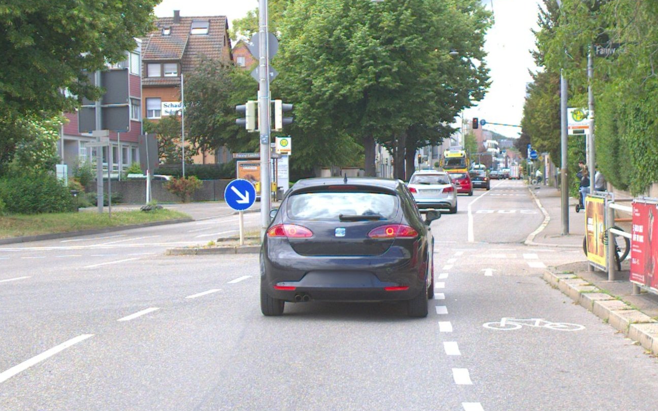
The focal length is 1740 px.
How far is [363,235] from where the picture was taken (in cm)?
1693

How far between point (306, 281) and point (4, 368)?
4.41 metres

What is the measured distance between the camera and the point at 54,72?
1832 inches

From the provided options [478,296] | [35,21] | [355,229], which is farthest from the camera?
[35,21]

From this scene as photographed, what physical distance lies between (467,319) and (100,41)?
3714 cm

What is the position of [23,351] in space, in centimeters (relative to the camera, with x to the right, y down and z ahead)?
(-253, 120, 1444)

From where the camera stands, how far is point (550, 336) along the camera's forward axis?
16.1 metres

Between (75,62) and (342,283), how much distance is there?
3157 centimetres

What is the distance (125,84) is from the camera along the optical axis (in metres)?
58.2

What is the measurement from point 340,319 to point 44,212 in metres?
33.6

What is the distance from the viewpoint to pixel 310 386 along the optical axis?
40.2 feet

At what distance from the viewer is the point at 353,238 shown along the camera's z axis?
55.6 ft

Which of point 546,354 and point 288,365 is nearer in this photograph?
point 288,365

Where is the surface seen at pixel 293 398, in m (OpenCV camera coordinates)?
(-0.24, 1.29, 11.73)

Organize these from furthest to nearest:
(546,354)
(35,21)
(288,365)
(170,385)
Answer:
(35,21) → (546,354) → (288,365) → (170,385)

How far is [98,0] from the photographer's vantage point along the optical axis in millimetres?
45582

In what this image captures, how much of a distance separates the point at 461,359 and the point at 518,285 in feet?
28.0

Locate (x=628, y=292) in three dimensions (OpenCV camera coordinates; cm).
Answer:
(340, 98, 1979)

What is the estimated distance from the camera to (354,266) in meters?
16.8

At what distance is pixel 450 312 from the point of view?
18.6m

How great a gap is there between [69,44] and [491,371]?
38942 millimetres

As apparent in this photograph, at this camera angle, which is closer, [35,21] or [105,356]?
[105,356]

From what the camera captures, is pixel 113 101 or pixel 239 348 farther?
pixel 113 101
